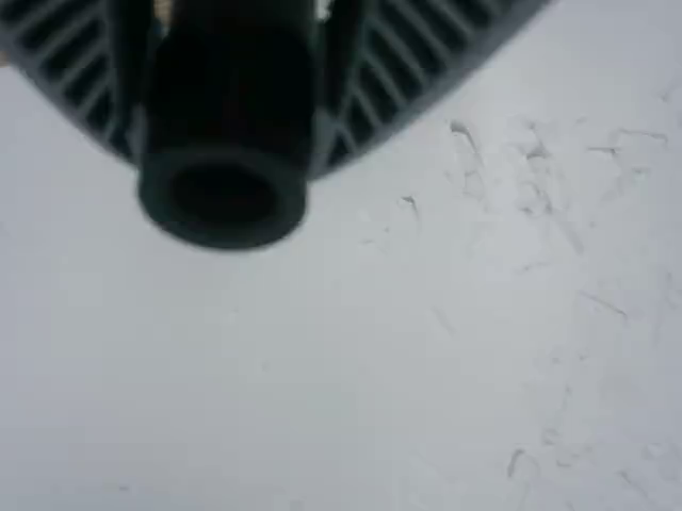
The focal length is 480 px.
How far into the scene is point 270,290, counting from the camera?
Answer: 23.6 centimetres
Give me the depth of point 595,353.
Answer: 23.0 centimetres
Report the depth value at point 565,159.
Answer: 22.5 centimetres
From where this photo was taken, how far away is point 389,329?
Answer: 23.3 centimetres
Report the point-to-point distance between point 389,329 and point 565,159.
Answer: 11.4 centimetres
Find the distance between point 679,404 and the camera.
Answer: 22.9 centimetres
What's the camera's distance to point 91,192?
Answer: 23.8 centimetres
How far away does point 327,460 sit from the point where this was shot?
Answer: 23.9 centimetres
